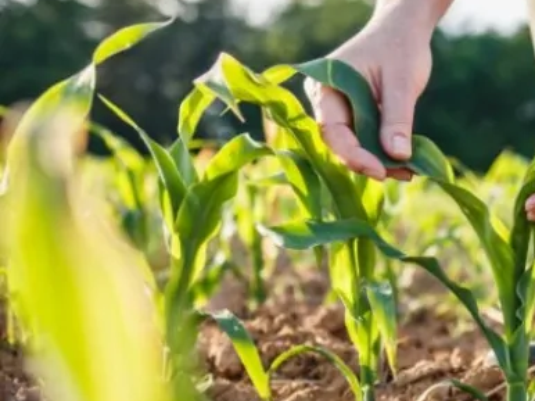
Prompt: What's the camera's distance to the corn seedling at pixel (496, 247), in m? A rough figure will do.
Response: approximately 1.5 m

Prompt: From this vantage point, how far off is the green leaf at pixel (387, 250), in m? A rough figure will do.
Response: approximately 1.5 m

